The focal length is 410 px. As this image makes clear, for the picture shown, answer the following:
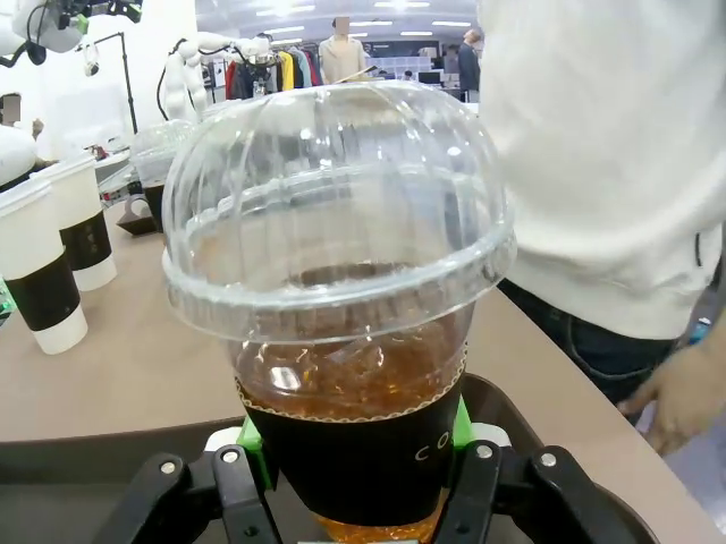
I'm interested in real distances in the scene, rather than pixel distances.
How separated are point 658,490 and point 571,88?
32.5 centimetres

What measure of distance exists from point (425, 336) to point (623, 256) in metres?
0.314

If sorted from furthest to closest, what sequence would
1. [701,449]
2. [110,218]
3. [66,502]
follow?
[701,449] → [110,218] → [66,502]

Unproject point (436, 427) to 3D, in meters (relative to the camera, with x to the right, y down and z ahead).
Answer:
(0.018, 0.036, 0.096)

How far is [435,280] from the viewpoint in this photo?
76 mm

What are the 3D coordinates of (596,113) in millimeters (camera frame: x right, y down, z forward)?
(204, -149, 299)

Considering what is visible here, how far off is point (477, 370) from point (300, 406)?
215mm

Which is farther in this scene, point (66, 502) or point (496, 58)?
point (496, 58)

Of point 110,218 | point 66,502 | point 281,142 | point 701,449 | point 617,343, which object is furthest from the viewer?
point 701,449

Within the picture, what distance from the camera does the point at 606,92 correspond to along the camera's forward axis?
28.4 centimetres

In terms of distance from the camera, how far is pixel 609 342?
0.365m

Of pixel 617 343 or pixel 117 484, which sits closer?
pixel 117 484

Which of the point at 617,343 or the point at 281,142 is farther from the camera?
the point at 617,343

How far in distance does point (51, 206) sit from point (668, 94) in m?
0.549

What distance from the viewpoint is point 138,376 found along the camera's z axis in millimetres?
297

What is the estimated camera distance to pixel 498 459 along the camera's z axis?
9.3cm

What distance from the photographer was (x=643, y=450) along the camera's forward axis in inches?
7.56

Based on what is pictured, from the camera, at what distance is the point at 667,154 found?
0.865 ft

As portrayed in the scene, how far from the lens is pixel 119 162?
212.5 cm

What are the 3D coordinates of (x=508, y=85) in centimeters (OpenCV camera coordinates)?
(14.7, -20.0, 36.4)

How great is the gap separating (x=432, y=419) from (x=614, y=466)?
0.175 m

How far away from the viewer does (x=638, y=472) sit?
0.181 metres

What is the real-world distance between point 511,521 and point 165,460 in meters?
0.165
